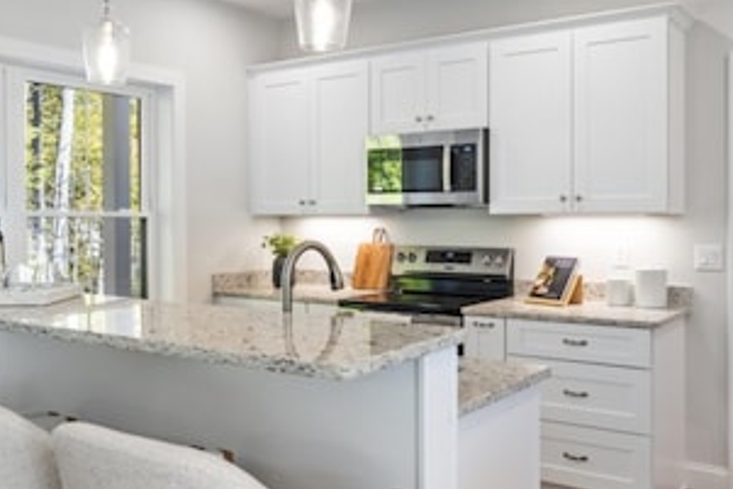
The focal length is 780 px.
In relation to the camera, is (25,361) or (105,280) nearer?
(25,361)

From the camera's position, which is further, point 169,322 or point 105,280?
point 105,280

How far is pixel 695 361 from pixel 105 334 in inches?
123

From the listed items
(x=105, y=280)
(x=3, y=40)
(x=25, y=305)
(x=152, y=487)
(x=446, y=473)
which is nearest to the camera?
(x=152, y=487)

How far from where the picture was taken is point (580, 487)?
365cm

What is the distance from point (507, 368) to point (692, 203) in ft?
6.92

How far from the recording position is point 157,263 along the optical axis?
470 cm

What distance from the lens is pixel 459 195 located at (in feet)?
13.9

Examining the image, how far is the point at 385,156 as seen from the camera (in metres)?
4.53

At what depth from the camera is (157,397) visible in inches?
88.5

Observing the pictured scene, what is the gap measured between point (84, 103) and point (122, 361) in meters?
2.46

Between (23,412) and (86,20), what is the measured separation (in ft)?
7.57

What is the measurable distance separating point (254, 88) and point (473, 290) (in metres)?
1.97

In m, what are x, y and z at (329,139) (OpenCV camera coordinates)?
(-0.23, -0.64, 4.76)

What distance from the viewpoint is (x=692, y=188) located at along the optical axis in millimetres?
3898

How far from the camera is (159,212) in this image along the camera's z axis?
4714mm

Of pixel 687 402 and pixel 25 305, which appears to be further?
pixel 687 402

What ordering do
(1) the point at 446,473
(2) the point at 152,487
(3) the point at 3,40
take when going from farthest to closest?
(3) the point at 3,40 > (1) the point at 446,473 > (2) the point at 152,487

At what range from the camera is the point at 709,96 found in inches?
152

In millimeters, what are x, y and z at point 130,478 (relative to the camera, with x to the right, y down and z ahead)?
(-398, 392, 1314)

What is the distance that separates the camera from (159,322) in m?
2.02

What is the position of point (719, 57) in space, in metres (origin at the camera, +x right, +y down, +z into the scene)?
(1.74, -0.92, 3.82)

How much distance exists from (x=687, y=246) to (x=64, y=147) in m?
3.34
